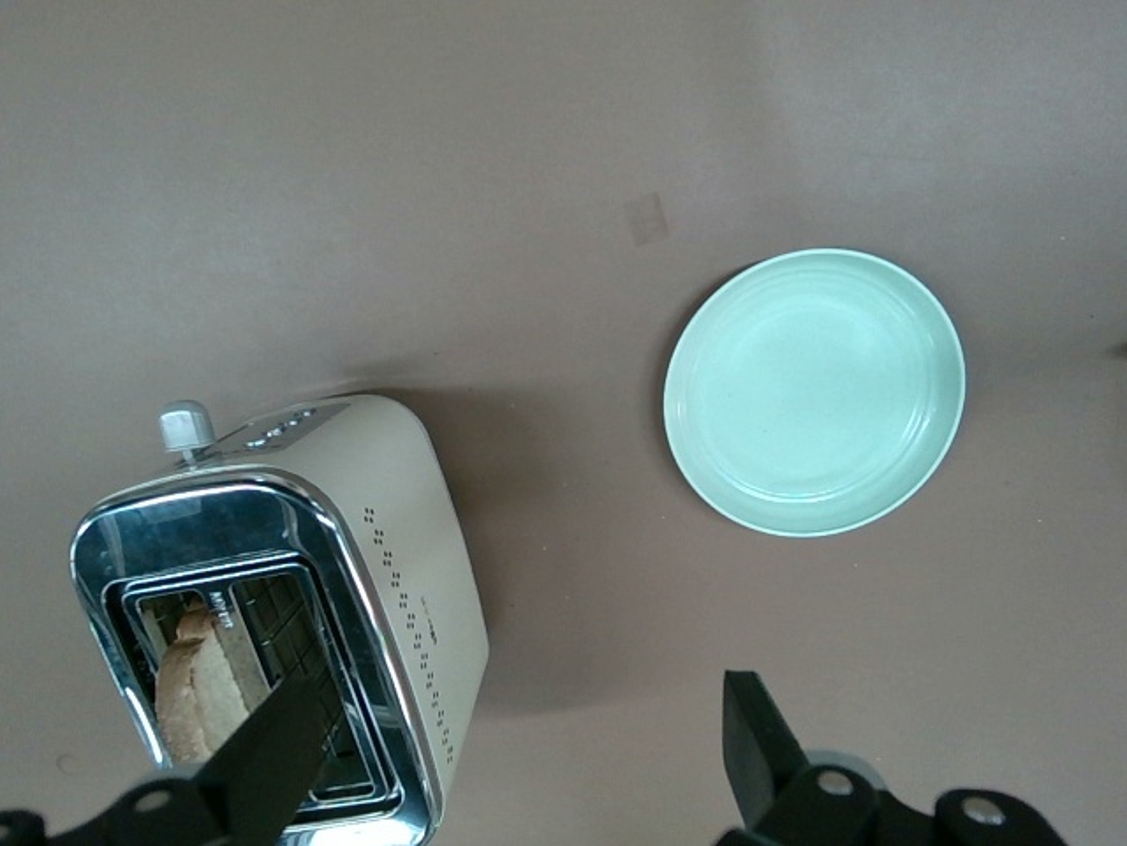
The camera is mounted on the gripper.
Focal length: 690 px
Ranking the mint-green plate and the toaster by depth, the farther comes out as the mint-green plate.
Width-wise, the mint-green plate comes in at 201 millimeters.
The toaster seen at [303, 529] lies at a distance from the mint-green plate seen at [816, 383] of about 342 millimeters.
